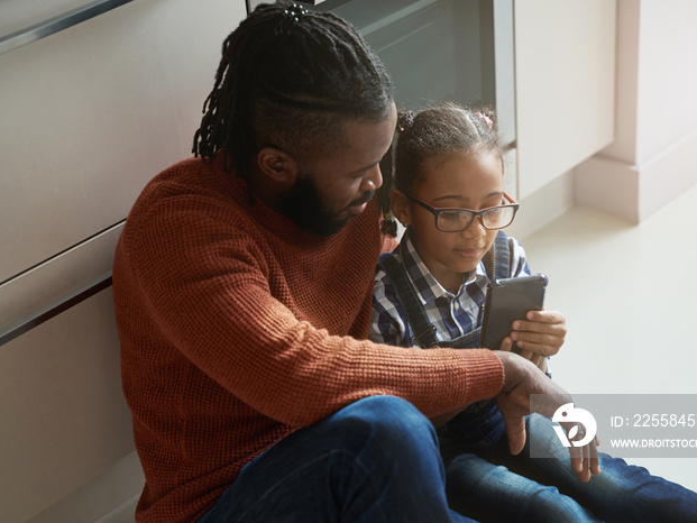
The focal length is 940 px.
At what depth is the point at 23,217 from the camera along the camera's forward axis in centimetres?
112

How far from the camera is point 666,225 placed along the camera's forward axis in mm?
2124

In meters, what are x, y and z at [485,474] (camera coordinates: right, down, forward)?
(0.18, 0.27, 1.21)

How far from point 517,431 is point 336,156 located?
1.43 feet

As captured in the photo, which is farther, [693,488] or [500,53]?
[500,53]

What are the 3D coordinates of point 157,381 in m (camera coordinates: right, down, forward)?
(-0.23, 0.14, 1.12)

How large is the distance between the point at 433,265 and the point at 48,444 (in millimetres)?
568

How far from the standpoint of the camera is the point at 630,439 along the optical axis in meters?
1.55

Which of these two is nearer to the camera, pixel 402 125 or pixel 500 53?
pixel 402 125

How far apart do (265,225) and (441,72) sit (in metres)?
0.65

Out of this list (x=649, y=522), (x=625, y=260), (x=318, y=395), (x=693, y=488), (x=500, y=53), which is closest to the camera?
(x=318, y=395)

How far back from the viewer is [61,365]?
1222mm

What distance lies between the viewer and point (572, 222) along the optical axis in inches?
86.2

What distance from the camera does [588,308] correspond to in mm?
1878

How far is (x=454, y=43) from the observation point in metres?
1.65

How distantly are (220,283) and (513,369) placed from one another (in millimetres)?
373

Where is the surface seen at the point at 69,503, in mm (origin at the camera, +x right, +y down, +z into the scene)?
(-427, 370, 1437)

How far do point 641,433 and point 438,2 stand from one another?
2.62 ft

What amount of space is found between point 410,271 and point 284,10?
0.40 metres

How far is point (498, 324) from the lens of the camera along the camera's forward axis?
1238mm

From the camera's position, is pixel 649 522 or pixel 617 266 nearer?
pixel 649 522

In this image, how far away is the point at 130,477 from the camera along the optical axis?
5.00 ft

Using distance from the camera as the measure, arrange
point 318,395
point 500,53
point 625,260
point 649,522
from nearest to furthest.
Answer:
point 318,395, point 649,522, point 500,53, point 625,260
